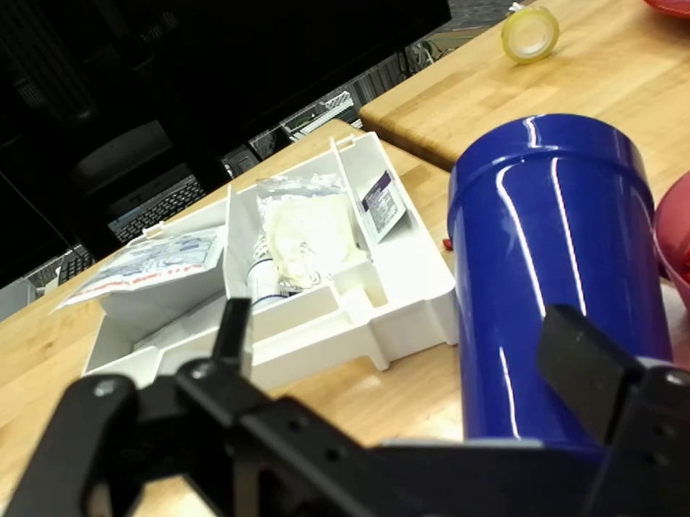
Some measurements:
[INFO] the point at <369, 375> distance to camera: 11.4 in.
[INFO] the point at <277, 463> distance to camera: 3.3 in.
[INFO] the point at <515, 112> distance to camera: 17.3 in.
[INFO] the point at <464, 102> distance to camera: 19.2 in.
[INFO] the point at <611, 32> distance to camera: 18.8 in.
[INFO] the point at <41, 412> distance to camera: 15.1 in.
